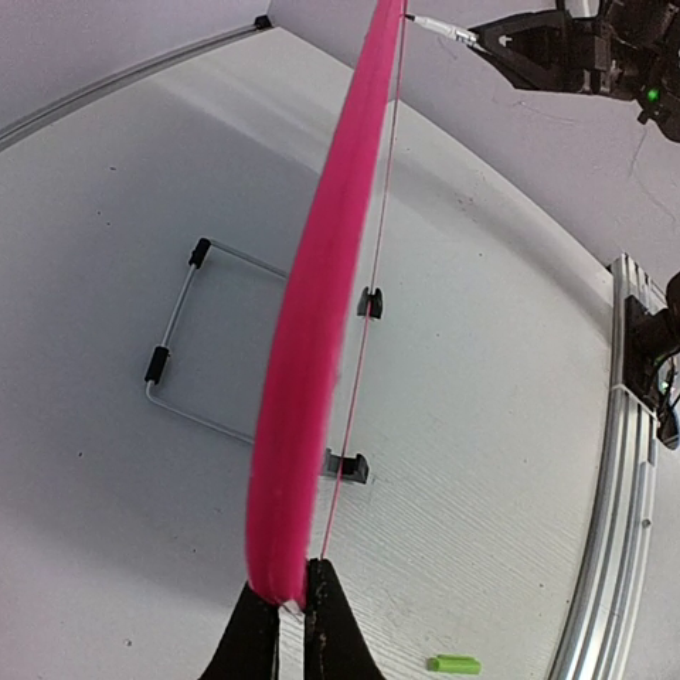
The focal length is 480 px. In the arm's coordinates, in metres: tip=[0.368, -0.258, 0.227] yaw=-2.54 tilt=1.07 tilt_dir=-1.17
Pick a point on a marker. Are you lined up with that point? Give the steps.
Marker: pixel (445, 29)
Spot straight below the gripper: (180, 598)
Offset right in the picture: about 0.098 m
Offset up in the picture: about 0.317 m
Picture right, in the arm's axes = (cos(yaw), sin(yaw)) = (cos(-2.54), sin(-2.54)) = (-0.824, -0.566)
Picture up, in the arm's axes = (-sin(yaw), cos(yaw)) = (0.566, -0.824)
Move = offset right * picture right + offset up * picture up = 0.098 * (-0.824, -0.566) + 0.317 * (0.566, -0.824) = (0.099, -0.317) m
Goal = tip + move = (0.368, -0.258) + (0.099, -0.317) = (0.467, -0.575) m
Distance to move = sqrt(0.099^2 + (-0.317)^2) = 0.332 m
Lined up (within 0.02 m)? 0.332 >= 0.02, so no
